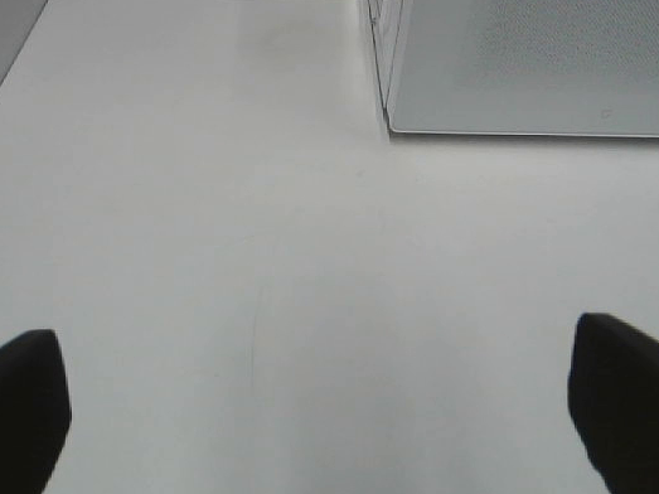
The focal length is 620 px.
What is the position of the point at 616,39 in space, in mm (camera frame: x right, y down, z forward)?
(212, -153, 459)

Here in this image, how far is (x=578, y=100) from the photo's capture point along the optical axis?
50.3 centimetres

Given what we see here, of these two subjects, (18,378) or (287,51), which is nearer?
(18,378)

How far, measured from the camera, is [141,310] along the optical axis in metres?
0.415

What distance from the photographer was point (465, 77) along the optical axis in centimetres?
47.6

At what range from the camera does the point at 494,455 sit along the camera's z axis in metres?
0.370

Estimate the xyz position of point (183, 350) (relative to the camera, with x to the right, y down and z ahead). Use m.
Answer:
(-0.093, 0.065, 0.398)

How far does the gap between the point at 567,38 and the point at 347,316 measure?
0.261 meters

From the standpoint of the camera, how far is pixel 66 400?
124 millimetres

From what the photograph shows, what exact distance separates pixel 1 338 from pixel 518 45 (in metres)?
0.409

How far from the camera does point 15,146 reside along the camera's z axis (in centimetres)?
50.5

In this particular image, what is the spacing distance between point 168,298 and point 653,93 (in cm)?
40.8

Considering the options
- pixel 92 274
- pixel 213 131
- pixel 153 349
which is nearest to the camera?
pixel 153 349

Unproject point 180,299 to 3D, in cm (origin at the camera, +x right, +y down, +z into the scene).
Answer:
(-10.1, 3.5, 42.2)

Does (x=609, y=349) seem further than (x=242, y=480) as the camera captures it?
No

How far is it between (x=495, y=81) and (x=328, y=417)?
285 mm

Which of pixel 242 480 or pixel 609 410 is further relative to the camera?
pixel 242 480

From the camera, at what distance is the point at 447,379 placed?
1.305 feet

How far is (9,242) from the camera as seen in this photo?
444mm

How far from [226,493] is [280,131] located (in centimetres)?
29.9

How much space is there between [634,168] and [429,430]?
0.303 meters

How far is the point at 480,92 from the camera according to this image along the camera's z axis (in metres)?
0.492

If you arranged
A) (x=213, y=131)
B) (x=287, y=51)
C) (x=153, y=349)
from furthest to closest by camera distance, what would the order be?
(x=287, y=51) > (x=213, y=131) > (x=153, y=349)
